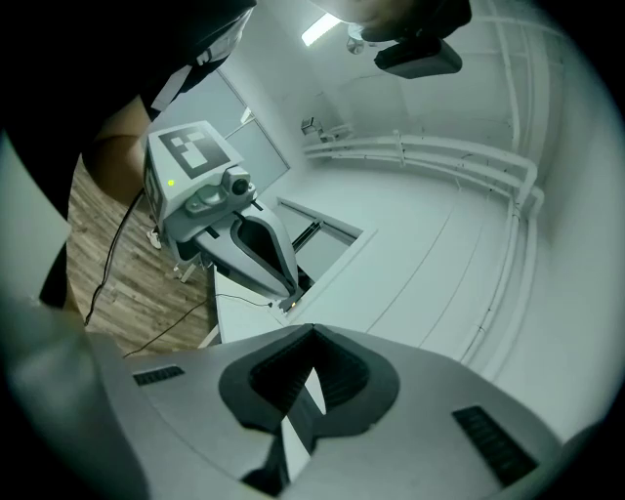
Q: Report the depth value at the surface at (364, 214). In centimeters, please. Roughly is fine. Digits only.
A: 153
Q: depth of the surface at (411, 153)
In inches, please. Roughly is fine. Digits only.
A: 58
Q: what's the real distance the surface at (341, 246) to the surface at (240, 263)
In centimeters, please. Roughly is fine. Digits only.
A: 173
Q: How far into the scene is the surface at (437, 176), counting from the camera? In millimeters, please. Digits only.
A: 1082
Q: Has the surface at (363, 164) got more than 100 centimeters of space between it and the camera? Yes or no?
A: Yes.
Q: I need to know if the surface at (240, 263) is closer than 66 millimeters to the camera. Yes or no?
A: No.
